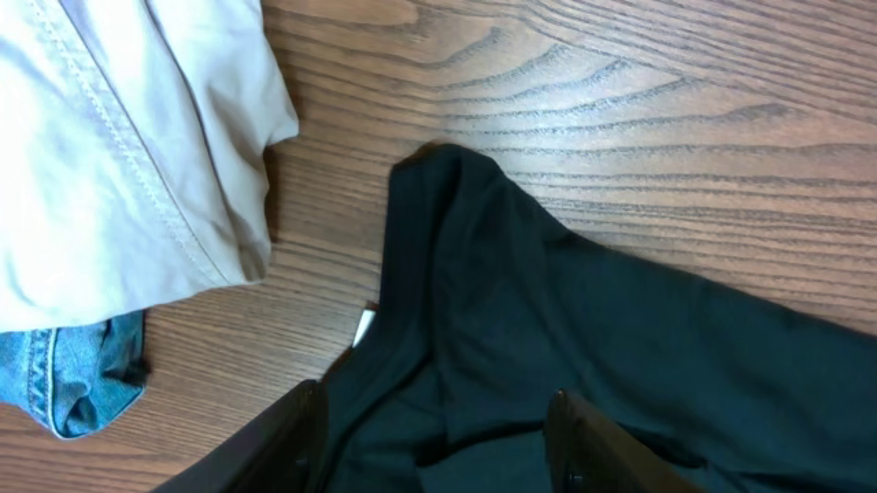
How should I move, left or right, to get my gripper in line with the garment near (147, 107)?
Left
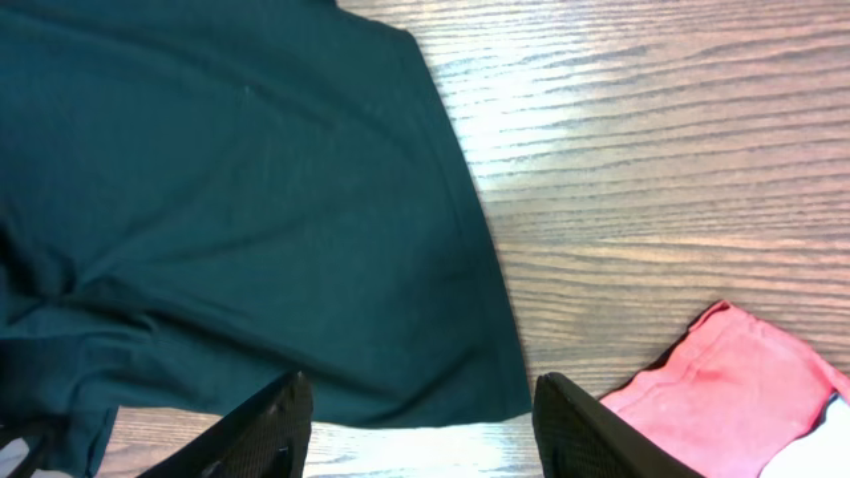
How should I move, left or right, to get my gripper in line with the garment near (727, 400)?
Right
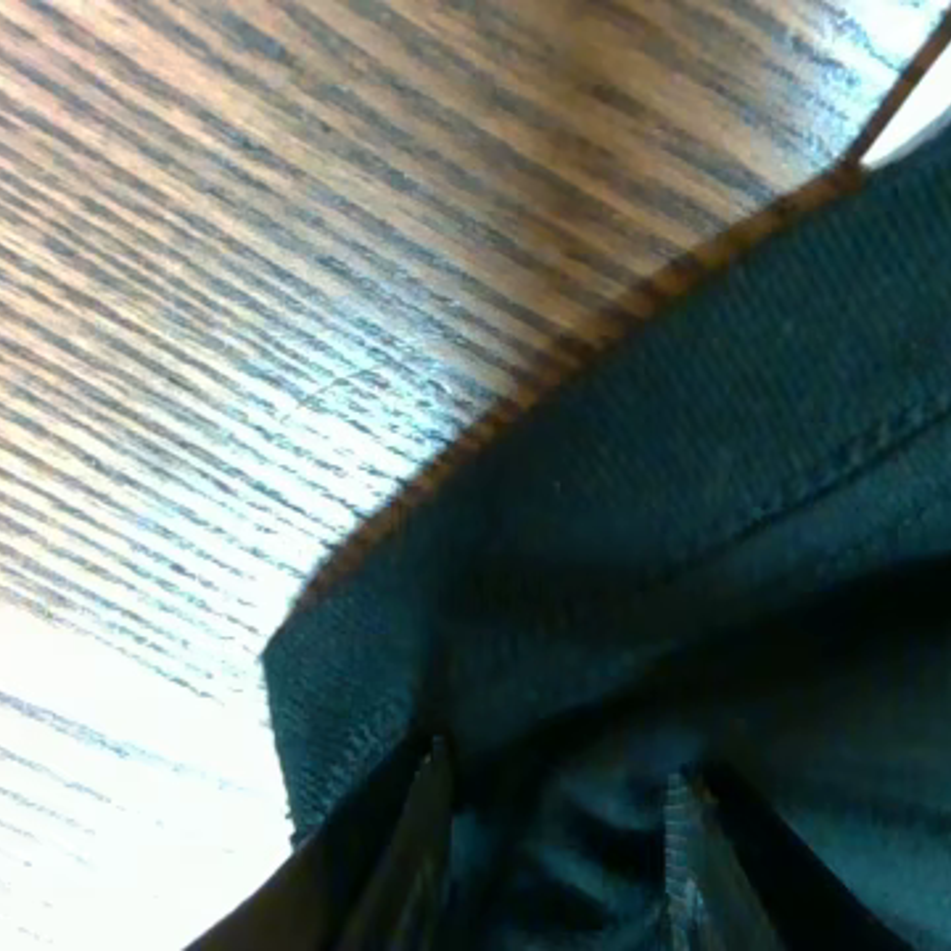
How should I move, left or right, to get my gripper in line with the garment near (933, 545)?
Right
